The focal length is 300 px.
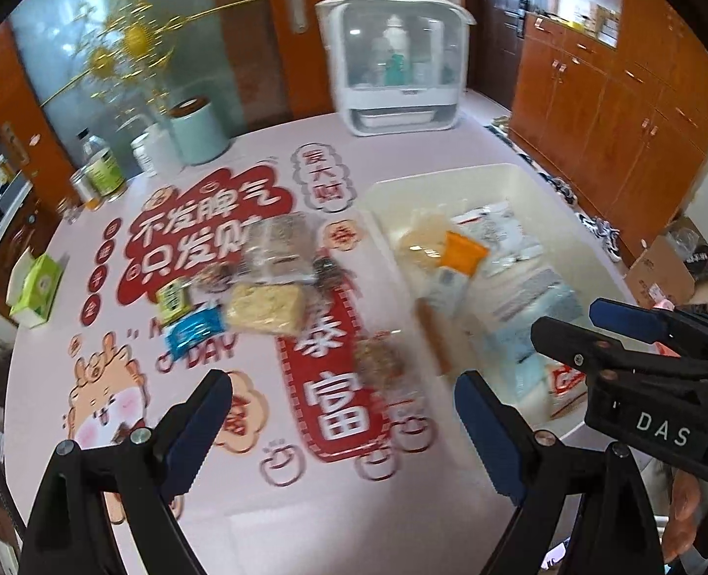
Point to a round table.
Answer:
(391, 525)

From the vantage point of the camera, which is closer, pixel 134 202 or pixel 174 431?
pixel 174 431

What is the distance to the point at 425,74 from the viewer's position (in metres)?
0.452

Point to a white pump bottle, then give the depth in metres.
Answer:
(148, 153), 0.480 metres

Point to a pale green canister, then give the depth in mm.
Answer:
(197, 131), 486 mm

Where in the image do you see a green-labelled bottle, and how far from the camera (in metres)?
(104, 168), 0.459 metres

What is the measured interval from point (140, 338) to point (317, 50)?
0.649m

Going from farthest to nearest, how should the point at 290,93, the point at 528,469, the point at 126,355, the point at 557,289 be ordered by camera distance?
the point at 290,93, the point at 126,355, the point at 557,289, the point at 528,469

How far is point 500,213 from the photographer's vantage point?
36.6 centimetres

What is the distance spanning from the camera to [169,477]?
0.058 meters

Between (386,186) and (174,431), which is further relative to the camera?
(386,186)

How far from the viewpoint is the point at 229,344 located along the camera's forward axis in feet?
1.059

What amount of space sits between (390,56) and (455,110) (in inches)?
6.99

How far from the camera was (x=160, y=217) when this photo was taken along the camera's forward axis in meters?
0.463

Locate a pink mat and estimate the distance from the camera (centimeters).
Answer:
(111,362), 30.7 centimeters

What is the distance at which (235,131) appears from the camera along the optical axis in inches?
25.45

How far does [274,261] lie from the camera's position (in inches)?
13.02

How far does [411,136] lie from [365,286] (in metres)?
0.376

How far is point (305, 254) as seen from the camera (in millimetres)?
342

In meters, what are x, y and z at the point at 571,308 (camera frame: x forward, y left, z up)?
(0.271, -0.242, -0.022)

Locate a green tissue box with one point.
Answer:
(40, 288)

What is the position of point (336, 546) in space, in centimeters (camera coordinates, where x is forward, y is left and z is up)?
(20.2, 1.2, -23.7)

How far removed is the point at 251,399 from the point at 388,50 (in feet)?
1.941
